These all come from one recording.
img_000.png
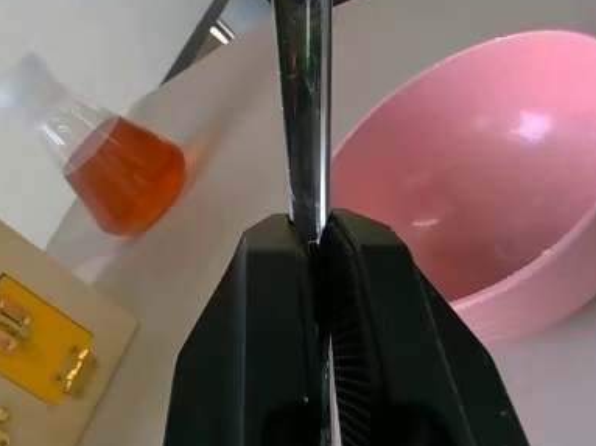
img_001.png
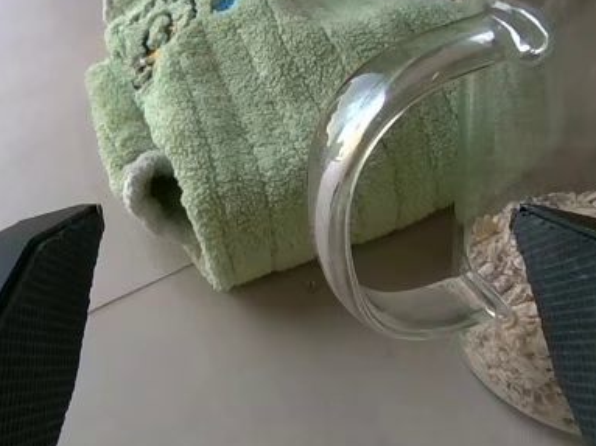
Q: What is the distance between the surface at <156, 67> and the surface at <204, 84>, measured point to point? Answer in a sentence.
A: As the crow flies, the surface at <156, 67> to the surface at <204, 84> is 3.4 centimetres.
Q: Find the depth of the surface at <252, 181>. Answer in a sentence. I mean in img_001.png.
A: Along the camera's viewing axis, the surface at <252, 181> is 17.3 centimetres out.
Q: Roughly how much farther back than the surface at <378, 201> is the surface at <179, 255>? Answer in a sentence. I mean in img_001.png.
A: How much farther the surface at <179, 255> is than the surface at <378, 201> from the camera: 2.8 centimetres.
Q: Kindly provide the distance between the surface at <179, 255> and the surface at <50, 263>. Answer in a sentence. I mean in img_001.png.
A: The actual distance between the surface at <179, 255> and the surface at <50, 263> is close to 12.3 centimetres.
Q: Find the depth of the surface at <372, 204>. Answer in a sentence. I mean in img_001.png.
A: The image puts the surface at <372, 204> at a depth of 17.3 centimetres.
